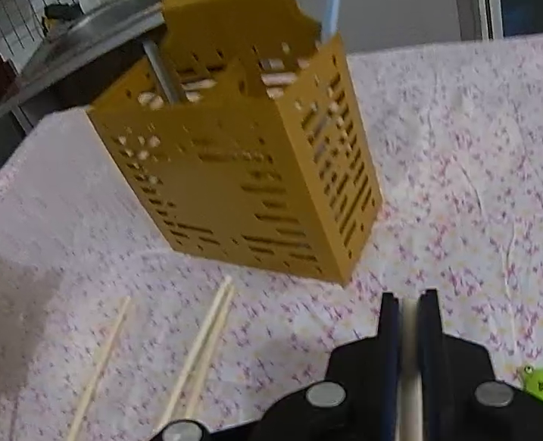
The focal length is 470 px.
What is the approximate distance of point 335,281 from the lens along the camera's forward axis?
285mm

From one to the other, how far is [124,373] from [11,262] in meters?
0.239

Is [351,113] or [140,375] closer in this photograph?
[351,113]

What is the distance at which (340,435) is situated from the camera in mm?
78

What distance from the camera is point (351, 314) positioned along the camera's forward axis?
0.266m

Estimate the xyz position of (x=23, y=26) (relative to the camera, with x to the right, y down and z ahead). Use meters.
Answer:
(-0.905, -0.612, 1.345)

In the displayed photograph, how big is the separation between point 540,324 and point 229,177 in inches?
7.34

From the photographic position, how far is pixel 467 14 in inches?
44.26

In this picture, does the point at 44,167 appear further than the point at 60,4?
No

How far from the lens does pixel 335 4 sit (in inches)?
9.09

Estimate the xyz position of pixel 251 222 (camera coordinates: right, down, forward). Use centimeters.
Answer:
(-1.2, 0.1, 27.8)

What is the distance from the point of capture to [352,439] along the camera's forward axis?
0.250 ft

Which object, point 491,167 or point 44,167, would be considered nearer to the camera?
point 491,167

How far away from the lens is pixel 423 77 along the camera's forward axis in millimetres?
399

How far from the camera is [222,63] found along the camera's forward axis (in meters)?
0.301

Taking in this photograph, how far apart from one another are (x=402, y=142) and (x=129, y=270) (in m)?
0.241

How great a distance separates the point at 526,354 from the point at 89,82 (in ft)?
3.609
